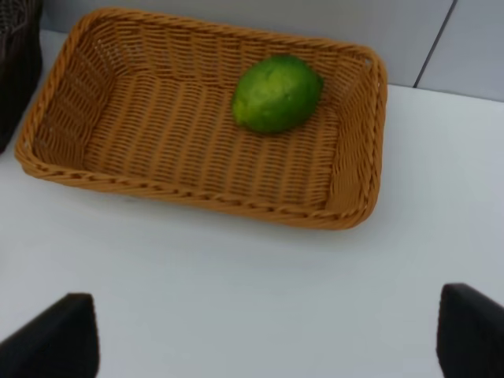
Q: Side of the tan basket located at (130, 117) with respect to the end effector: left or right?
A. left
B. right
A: A. left
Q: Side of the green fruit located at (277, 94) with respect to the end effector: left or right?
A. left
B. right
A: B. right
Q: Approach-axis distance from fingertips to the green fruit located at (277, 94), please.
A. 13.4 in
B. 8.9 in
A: A. 13.4 in
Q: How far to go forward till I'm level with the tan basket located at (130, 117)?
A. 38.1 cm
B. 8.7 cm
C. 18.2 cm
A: A. 38.1 cm
